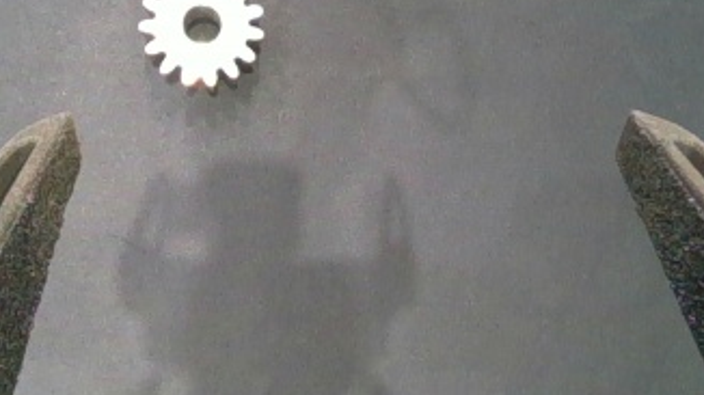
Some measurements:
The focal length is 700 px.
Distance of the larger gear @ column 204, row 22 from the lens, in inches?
Close to 11.6 inches.
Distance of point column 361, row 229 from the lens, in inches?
Close to 12.8 inches.
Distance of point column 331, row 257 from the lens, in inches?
Close to 12.7 inches.
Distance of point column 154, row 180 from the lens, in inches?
Close to 12.0 inches.
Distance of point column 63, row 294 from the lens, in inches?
Close to 11.8 inches.
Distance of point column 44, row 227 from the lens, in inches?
Close to 4.3 inches.
